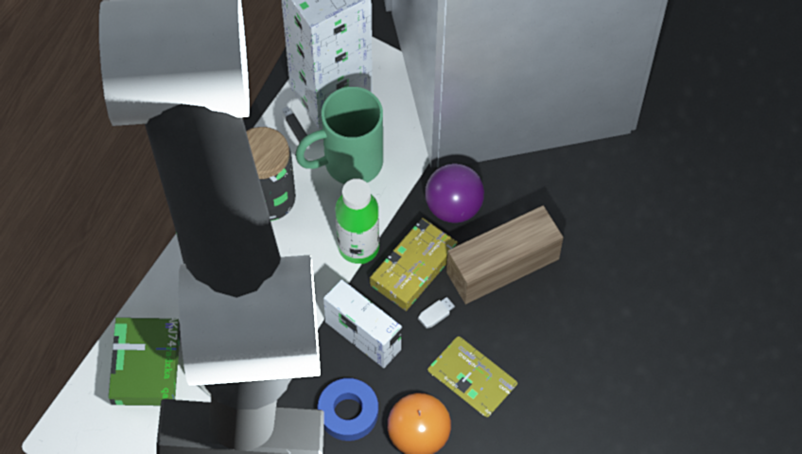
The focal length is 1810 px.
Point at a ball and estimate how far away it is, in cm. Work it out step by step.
Pixel: (454, 193)
Edge pixels: (426, 193), (483, 193)
Apparent size = 483 - 426 = 57 px
Actual size ≈ 6.5 cm
Depth = focal length × actual size / apparent size = 1810 × 6.5 / 57 = 206.4 cm
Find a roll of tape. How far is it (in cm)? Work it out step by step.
Pixel: (354, 393)
Edge pixels: (341, 379), (356, 439)
Apparent size = √((356 - 341)² + (439 - 379)²) = 62 px
Actual size ≈ 6.8 cm
Depth = focal length × actual size / apparent size = 1810 × 6.8 / 62 = 198.5 cm
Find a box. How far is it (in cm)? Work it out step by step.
Pixel: (362, 323)
Edge pixels: (327, 295), (397, 351)
Apparent size = √((397 - 327)² + (351 - 295)²) = 90 px
Actual size ≈ 10.0 cm
Depth = focal length × actual size / apparent size = 1810 × 10.0 / 90 = 201.1 cm
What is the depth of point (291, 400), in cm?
197.6
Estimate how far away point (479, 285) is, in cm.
200.0
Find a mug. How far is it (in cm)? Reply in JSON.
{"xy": [349, 121], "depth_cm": 208.9}
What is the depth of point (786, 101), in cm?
214.7
